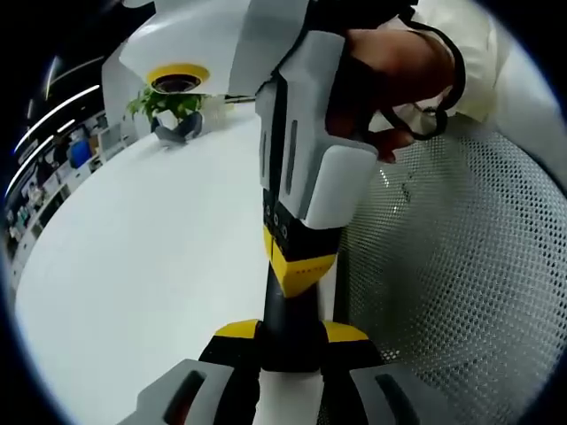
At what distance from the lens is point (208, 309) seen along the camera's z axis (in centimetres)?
13.0

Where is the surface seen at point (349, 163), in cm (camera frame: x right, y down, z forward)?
(1.6, -1.8, 4.8)

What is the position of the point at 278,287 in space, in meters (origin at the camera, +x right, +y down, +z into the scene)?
(-0.009, 0.038, 0.114)

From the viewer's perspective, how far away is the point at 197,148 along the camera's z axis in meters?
0.417

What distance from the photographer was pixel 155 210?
9.00 inches

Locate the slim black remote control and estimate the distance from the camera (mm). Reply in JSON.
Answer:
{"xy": [288, 310], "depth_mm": 104}

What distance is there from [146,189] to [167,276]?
24.0 centimetres

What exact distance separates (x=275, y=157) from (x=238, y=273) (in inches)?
4.42

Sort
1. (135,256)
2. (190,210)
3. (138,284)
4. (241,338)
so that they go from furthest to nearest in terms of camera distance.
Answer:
(190,210)
(135,256)
(138,284)
(241,338)

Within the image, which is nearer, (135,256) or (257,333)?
(257,333)

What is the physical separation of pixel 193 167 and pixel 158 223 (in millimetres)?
163

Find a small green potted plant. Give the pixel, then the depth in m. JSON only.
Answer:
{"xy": [173, 111], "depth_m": 0.445}

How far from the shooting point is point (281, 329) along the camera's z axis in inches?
3.82

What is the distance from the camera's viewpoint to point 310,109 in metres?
0.042

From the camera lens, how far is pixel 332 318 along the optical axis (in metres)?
0.125

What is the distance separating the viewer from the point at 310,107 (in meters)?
0.042

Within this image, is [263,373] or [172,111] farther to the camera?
[172,111]

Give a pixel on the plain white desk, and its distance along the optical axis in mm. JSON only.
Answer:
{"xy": [142, 266], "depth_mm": 156}

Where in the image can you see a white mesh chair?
[462,266]

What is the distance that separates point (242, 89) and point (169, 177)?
1.048 ft

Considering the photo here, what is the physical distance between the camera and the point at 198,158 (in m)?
0.361
